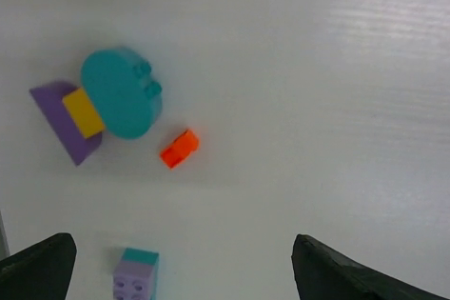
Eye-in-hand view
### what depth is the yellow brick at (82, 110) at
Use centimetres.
26.5

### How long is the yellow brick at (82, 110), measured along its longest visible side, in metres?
0.033

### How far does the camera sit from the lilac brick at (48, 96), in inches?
10.4

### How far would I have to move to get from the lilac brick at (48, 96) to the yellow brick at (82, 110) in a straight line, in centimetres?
2.7

